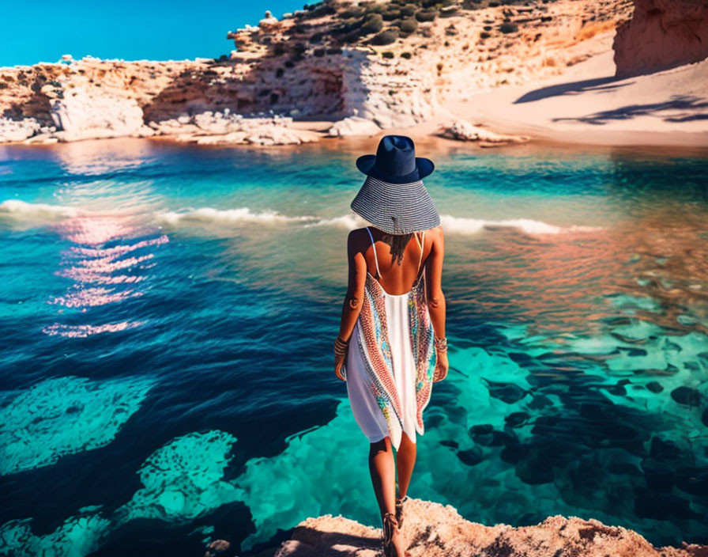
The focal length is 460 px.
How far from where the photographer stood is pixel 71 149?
98.4 ft

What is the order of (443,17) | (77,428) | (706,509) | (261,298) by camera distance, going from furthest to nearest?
1. (443,17)
2. (261,298)
3. (77,428)
4. (706,509)

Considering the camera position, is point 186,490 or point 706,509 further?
point 186,490

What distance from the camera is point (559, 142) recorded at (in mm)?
20141

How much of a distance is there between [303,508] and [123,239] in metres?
9.40

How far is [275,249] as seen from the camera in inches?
369

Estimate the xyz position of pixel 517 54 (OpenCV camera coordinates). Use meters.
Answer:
(11.36, -15.55, 32.16)

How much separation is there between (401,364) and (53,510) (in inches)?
116

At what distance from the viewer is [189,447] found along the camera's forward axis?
4.07 meters

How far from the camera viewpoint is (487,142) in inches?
866

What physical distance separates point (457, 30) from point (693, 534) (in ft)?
119

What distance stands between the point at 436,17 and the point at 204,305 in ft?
121

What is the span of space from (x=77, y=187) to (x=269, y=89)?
70.0ft

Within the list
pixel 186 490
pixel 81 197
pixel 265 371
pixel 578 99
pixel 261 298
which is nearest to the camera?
pixel 186 490

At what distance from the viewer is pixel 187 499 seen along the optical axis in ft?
11.4

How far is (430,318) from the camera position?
8.41ft

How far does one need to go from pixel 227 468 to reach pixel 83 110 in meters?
39.5

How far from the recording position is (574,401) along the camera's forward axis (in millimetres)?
4293

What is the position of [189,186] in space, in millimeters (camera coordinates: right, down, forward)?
(-6161, -3442, 17266)

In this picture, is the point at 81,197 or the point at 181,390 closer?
the point at 181,390

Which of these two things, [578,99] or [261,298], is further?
[578,99]

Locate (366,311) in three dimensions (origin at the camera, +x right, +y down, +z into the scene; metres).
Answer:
(0.06, 0.17, 2.41)

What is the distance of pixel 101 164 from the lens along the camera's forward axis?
23641 mm
